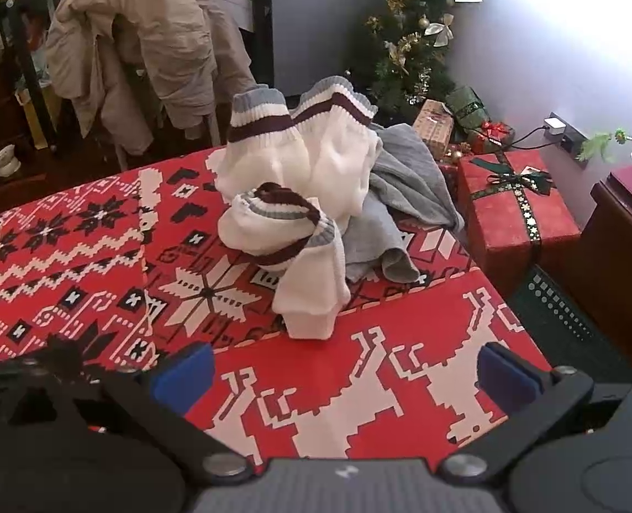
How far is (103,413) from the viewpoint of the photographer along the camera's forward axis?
0.076 m

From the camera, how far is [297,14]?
52.75 inches

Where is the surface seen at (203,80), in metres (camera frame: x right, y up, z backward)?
(-0.303, 0.461, -0.985)

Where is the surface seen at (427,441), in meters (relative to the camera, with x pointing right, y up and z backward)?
(0.082, -0.140, -0.278)

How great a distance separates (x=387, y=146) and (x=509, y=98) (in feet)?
2.937

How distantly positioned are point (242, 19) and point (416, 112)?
29.23 inches

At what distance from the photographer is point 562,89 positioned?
0.885 metres

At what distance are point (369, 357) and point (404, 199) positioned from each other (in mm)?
178

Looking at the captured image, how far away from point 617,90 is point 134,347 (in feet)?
3.437

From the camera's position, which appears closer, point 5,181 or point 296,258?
point 296,258

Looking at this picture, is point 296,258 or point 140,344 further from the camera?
point 140,344

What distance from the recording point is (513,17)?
3.081ft

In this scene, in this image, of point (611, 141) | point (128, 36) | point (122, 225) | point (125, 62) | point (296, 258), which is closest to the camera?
point (296, 258)

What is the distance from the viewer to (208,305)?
36.7 centimetres

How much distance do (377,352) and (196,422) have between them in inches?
6.22

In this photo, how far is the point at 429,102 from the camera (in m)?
1.233

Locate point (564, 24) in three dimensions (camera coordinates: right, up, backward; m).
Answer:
(0.623, 0.591, -0.776)

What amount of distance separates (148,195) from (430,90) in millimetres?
1208

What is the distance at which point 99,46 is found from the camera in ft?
2.859

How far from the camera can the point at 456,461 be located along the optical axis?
0.179ft

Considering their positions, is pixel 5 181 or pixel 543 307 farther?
pixel 5 181

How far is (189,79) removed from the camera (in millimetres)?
950

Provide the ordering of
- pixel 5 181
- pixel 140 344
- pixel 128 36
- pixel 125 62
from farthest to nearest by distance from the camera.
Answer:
1. pixel 5 181
2. pixel 125 62
3. pixel 128 36
4. pixel 140 344
